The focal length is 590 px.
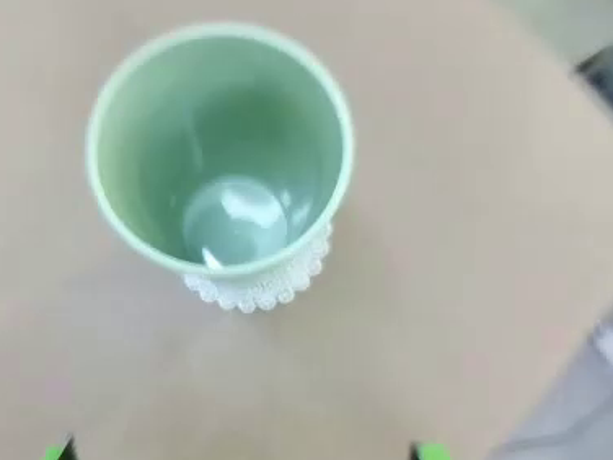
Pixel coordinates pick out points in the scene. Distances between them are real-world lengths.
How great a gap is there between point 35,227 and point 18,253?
0.76 inches

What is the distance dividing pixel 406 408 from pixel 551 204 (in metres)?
0.148

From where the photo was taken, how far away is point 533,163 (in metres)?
0.343

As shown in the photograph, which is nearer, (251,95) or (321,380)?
(251,95)

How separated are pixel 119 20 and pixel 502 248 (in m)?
0.282

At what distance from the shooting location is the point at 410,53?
1.170ft

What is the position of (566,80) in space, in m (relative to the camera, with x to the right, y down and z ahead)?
(0.167, -0.096, 0.349)

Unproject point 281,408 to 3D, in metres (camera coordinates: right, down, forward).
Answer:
(-0.013, 0.101, 0.327)

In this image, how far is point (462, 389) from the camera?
32.5cm

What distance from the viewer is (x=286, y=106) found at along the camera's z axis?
0.774 feet

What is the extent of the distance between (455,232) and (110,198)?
0.713 feet

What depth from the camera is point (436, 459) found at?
12.3cm

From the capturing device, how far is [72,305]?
1.090ft

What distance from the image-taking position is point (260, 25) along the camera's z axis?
0.362m

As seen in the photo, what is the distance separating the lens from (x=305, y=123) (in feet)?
0.771

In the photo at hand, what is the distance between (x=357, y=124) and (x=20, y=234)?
21.6cm

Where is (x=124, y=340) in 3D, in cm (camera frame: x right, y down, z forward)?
(-10.6, 6.4, 33.2)

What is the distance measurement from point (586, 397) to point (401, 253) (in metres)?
1.089

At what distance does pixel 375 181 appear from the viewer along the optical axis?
347mm

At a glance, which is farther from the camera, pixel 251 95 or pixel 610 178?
pixel 610 178
